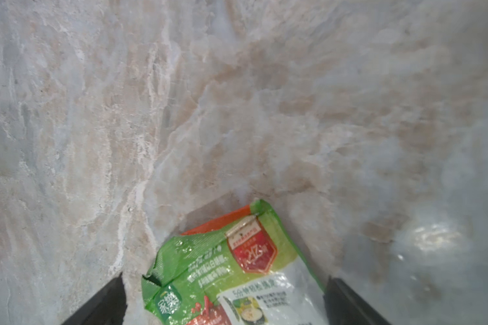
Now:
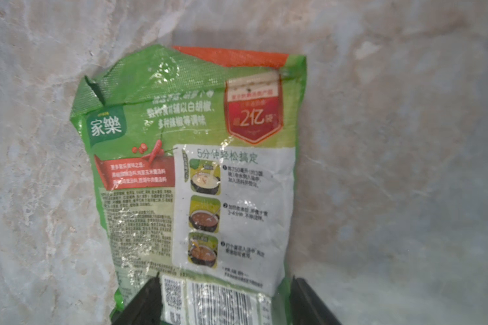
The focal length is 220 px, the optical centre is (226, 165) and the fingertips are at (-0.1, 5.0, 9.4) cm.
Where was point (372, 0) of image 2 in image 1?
[251, 172]
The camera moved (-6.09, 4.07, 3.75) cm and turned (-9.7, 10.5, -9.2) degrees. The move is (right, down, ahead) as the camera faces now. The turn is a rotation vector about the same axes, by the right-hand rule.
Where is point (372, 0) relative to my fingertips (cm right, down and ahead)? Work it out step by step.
Same point in image 1: (251, 172)
Lens distortion: small
With the camera's turn undone = (251, 172) rotated by (9.7, -10.5, 9.2) degrees = (212, 135)
Disparity in x = 212 - 372 = -160 px
Pixels from centre = 212 - 226 = -14 px
Depth = (focal length × move right - pixels from centre × move ahead) / disparity = (220 × (-6.09) - (-14) × 3.75) / (-160) = (-1339.8 - (-52.5)) / (-160) = -1287.3 / (-160) = 8.0 cm
Right of the camera ≈ 5.4 cm
Down from the camera ≈ -5.7 cm
From the fingertips = (right, down, depth) - fingertips = (5.4, -5.7, 8.0) - (-0.1, 5.0, 9.4) = (5.5, -10.7, -1.4) cm
Between the fingers? no
